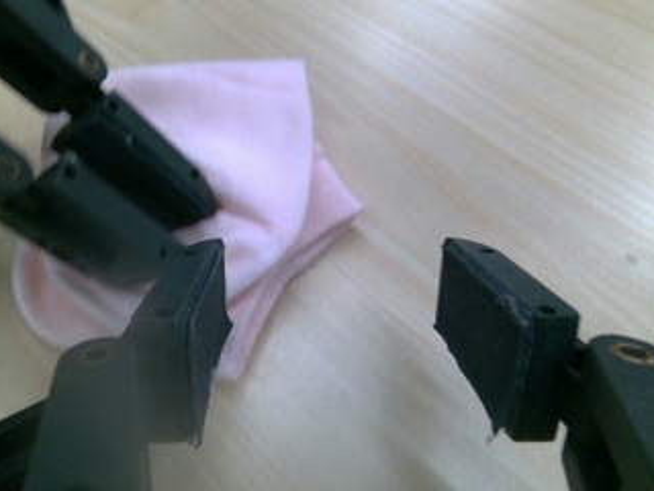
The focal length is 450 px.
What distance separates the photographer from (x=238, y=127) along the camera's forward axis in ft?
0.43

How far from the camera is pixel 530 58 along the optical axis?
0.20 metres

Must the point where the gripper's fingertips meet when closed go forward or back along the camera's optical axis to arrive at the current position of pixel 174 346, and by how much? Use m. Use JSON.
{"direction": "back", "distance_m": 0.053}

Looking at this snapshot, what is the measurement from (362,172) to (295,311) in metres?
0.06

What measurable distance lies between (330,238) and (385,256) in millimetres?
18

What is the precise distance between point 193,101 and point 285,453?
0.353ft

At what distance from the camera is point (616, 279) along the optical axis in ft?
0.47

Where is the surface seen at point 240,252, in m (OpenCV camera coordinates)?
(-0.022, 0.002, 0.109)

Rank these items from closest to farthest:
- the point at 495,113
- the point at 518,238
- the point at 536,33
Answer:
the point at 518,238
the point at 495,113
the point at 536,33

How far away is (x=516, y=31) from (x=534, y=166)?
0.08 m

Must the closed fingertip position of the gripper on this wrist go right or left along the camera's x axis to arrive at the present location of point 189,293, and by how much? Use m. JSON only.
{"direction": "left", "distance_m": 0.021}

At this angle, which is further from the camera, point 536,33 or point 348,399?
point 536,33

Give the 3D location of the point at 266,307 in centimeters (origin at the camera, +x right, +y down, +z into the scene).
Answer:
(-1.7, 1.8, 12.4)

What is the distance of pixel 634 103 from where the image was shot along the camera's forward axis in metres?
0.18

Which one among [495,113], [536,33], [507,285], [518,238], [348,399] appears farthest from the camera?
[536,33]

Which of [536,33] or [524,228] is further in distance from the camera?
[536,33]

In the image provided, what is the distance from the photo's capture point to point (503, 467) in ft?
0.37

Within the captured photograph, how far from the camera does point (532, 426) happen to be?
68mm

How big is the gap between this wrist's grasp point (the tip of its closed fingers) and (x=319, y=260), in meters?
0.03

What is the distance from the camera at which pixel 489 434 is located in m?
0.12

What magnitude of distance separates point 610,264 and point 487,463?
0.247 feet

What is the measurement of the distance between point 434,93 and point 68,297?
151 millimetres

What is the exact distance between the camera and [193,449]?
0.11m

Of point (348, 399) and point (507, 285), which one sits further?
point (348, 399)

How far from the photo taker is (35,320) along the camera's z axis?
4.80 inches

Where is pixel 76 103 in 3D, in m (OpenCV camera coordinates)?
(-0.061, -0.035, 0.103)

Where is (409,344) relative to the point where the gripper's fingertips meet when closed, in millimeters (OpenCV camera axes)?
(23, 21, 14)
